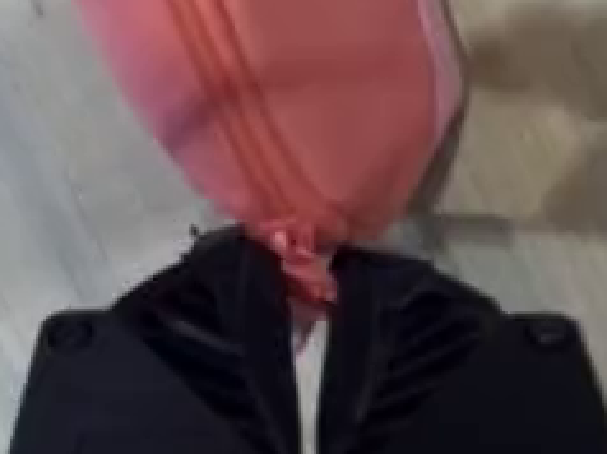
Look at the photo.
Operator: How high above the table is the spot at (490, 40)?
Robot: 0.000 m
